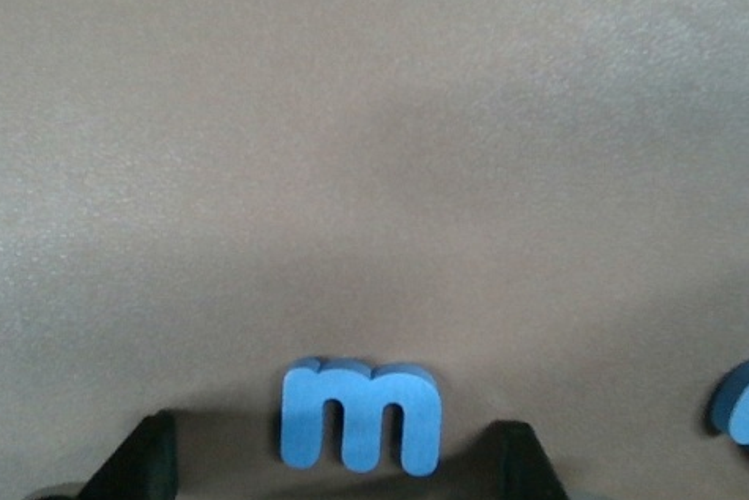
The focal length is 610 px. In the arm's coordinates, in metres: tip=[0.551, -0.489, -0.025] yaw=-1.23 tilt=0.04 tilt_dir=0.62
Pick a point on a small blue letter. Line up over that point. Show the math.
Small blue letter: at (358, 418)
Where the gripper would land: (337, 455)
Gap right in the image ≈ 0.007 m
Gap up in the image ≈ 0.019 m
Image right, in the arm's axes = (cos(yaw), sin(yaw)) = (cos(-1.23), sin(-1.23)) = (0.334, -0.942)
Image up, in the arm's axes = (-sin(yaw), cos(yaw)) = (0.942, 0.334)
Move = gap right × image right + gap up × image up = 0.007 × (0.334, -0.942) + 0.019 × (0.942, 0.334) = (0.020, 0.000) m
Goal = tip + move = (0.551, -0.489) + (0.020, 0.000) = (0.571, -0.489) m
Distance to move = √(0.020² + 0.000²) = 0.02000 m
Lined up already (within 0.02 m)? 0.02000 ≥ 0.02, so no
